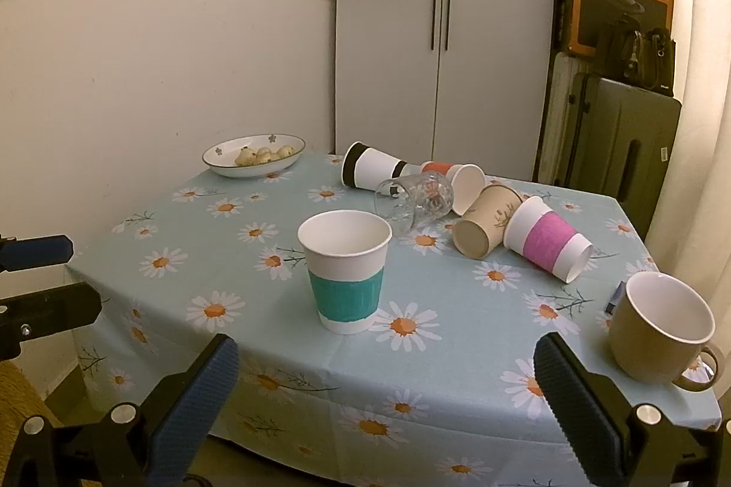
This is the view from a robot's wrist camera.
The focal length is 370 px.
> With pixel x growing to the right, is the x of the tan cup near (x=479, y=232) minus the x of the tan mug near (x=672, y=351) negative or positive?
Negative.
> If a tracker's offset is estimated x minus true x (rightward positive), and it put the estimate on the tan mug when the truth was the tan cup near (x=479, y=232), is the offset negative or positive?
Positive.
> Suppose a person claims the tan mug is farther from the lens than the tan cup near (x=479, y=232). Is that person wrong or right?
Wrong.
